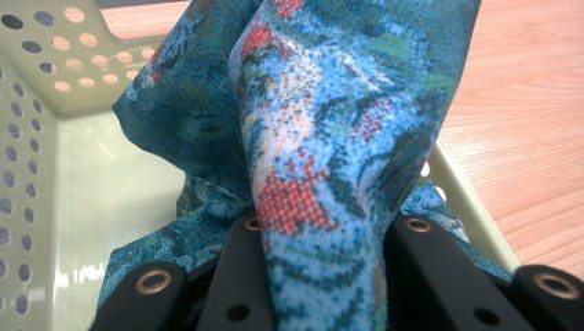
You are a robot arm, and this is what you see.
Tell me the distance between the camera and the point at column 543, row 160. It's roughly 9.3 inches from the lens.
what is distance between the point at column 247, row 246 and the point at column 269, row 174 Best guess: 0.8 inches.
Depth estimate for the point at column 152, row 170, please. About 7.8 inches from the camera.
Would you say the point at column 101, row 62 or the point at column 269, row 174 is farther from the camera? The point at column 101, row 62, it's more distant.
How far away from the viewer does the point at column 247, row 246 sit? I'd estimate 2.8 inches.
Measure how far the point at column 101, row 62 and the point at column 361, row 28 are from each other. Somewhere around 7.3 inches.
What distance separates the point at column 336, row 104 from the camera? About 2.5 inches from the camera.
